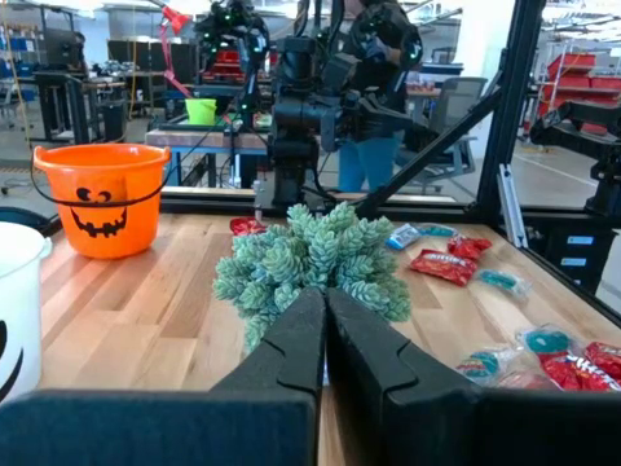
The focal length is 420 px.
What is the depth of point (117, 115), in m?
4.97
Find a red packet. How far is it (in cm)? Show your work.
Location: (439, 264)
Edges: (418, 257), (472, 275)
Span in the image = √((472 - 418)² + (275 - 257)²) = 57 px
True span ≈ 7.4 cm
Distance from the camera = focal length × true span / span in the image = 420 × 7.4 / 57 = 54.5 cm
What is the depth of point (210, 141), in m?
1.74
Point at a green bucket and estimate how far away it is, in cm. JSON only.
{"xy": [201, 108], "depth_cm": 199.7}
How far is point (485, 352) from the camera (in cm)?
40.2
